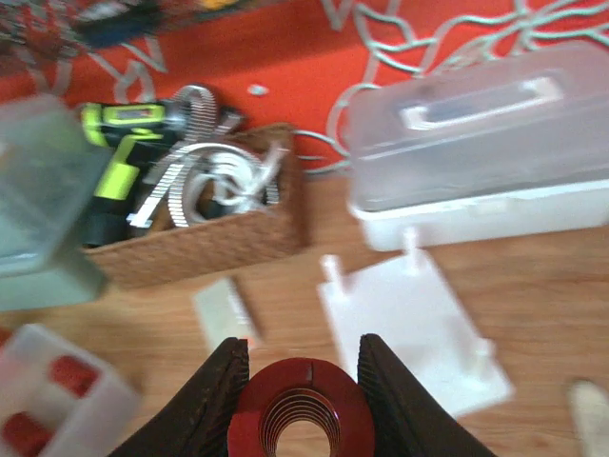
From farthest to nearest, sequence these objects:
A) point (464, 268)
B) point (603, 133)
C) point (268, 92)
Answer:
1. point (268, 92)
2. point (464, 268)
3. point (603, 133)

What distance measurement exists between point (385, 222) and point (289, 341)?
15.8 centimetres

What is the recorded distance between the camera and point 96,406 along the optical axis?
319 millimetres

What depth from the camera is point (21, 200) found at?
397mm

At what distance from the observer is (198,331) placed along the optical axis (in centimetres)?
42.0

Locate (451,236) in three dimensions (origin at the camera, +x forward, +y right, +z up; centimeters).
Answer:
(39.7, 16.2, -1.1)

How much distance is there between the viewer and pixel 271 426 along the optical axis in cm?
8.5

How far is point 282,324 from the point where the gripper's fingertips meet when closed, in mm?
313

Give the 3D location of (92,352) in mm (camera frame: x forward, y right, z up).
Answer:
(438, -249, -151)

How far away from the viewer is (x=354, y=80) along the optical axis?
478mm

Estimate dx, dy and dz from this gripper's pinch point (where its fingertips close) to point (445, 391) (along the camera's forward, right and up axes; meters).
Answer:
(0.203, 0.117, -0.102)

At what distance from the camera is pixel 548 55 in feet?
1.20

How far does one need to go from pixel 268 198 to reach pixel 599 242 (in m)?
0.34

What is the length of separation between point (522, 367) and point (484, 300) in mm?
69

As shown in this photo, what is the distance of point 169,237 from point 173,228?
1.09 inches

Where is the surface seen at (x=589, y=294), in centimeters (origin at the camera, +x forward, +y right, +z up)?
(33.6, 26.5, -6.3)

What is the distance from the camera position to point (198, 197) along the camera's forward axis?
458mm

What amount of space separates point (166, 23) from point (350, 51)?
22.4 centimetres

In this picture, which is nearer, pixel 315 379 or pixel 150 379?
pixel 315 379

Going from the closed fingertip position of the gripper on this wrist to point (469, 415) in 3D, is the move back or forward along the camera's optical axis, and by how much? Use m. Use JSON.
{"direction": "forward", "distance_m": 0.200}

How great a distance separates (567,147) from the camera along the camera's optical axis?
0.31 metres

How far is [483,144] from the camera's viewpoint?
321 millimetres

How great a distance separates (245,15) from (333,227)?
0.28 m

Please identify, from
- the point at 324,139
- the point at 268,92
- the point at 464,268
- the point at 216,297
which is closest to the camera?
the point at 464,268

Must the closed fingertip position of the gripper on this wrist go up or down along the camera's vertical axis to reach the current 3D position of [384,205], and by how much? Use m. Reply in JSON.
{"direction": "up", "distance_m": 0.054}

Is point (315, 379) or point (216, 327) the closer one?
point (315, 379)

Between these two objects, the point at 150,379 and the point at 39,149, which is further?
the point at 39,149
